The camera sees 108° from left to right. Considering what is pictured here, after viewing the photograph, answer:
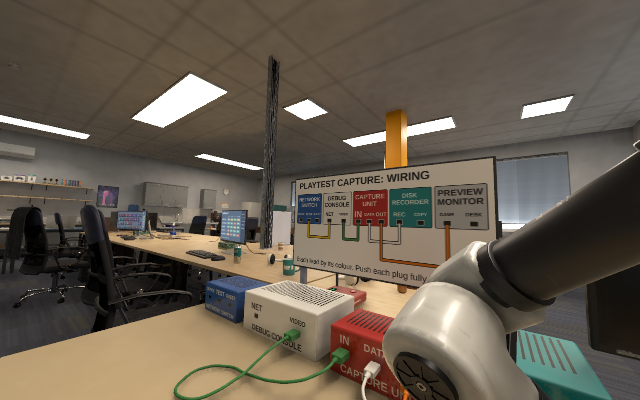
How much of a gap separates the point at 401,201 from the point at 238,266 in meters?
1.454

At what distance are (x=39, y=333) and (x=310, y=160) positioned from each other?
6676 millimetres

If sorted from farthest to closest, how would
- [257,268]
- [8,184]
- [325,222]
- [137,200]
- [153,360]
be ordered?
1. [137,200]
2. [8,184]
3. [257,268]
4. [325,222]
5. [153,360]

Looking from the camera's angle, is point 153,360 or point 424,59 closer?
point 153,360

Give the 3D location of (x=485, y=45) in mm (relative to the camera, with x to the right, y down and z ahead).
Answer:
(1861, -1738, 2643)

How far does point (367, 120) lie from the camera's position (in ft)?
15.333

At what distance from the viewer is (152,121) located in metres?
4.913

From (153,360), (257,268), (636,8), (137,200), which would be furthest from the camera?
(137,200)

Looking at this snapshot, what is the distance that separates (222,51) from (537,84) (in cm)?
430.8

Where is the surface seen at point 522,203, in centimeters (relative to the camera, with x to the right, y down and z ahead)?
(484.6, 8.4, 562.4)

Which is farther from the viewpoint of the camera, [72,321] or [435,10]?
[72,321]

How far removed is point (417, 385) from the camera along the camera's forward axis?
0.162m

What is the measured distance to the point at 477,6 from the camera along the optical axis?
217.4 cm

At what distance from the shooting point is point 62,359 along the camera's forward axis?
438 millimetres

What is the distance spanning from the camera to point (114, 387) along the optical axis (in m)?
0.370

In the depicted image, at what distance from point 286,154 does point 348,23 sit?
504.2cm

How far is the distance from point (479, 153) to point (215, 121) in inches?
255.46

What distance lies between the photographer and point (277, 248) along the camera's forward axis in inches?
109.75

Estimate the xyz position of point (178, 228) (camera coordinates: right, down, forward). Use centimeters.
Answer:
(-369.0, 74.3, 612.9)

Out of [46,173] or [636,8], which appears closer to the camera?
[636,8]

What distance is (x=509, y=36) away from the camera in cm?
250.9

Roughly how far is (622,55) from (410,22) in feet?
8.691

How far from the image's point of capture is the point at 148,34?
260.7 centimetres
